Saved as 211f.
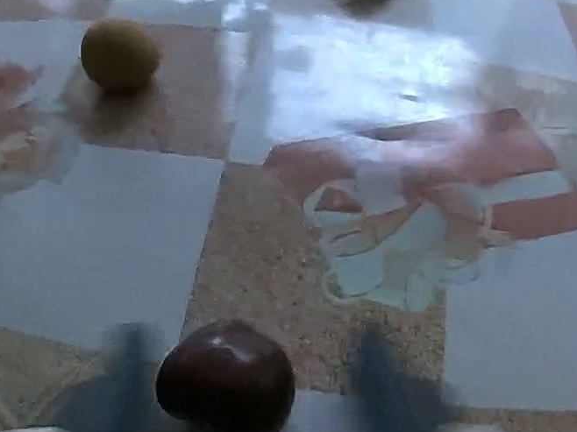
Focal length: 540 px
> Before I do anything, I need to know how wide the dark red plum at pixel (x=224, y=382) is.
3 cm
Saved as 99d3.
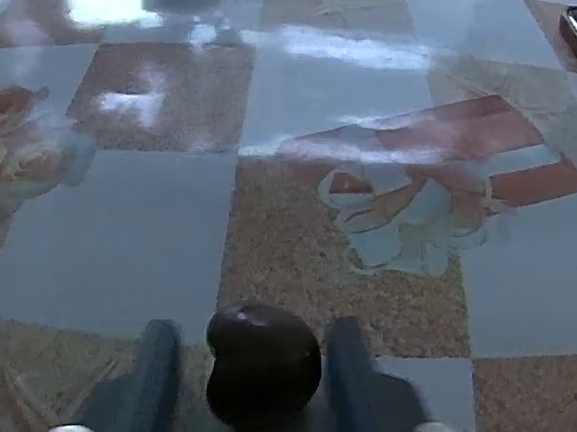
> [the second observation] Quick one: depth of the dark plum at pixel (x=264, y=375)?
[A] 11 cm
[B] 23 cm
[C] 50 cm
A
